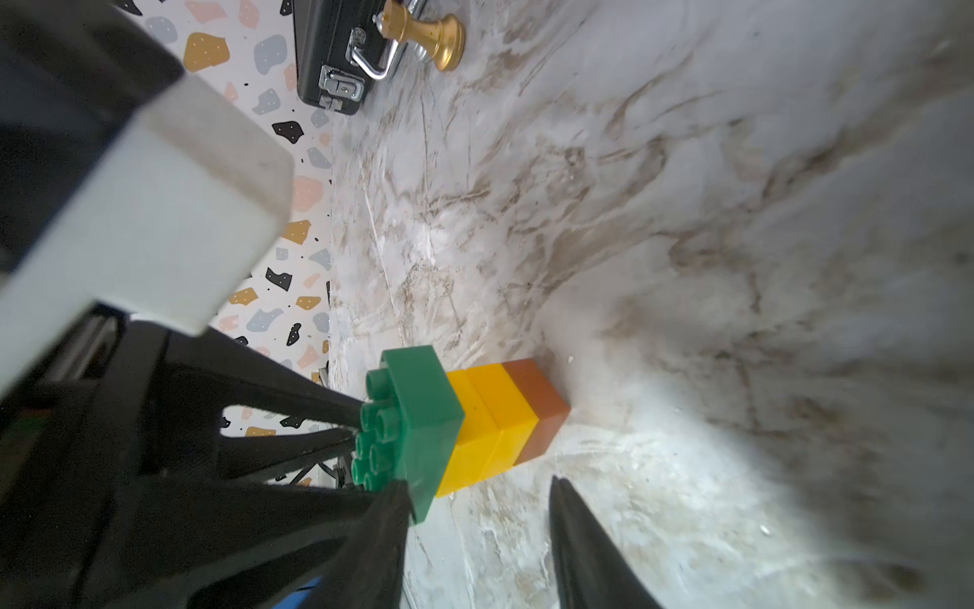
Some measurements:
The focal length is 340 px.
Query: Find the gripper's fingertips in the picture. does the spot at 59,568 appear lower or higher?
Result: Lower
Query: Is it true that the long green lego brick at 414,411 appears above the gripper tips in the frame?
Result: Yes
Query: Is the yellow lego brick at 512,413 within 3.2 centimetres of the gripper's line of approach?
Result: Yes
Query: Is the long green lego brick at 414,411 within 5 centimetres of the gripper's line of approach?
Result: Yes
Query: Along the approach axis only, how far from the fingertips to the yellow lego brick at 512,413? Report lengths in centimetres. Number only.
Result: 4.1
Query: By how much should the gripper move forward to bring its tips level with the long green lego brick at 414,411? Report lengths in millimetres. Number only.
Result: 16
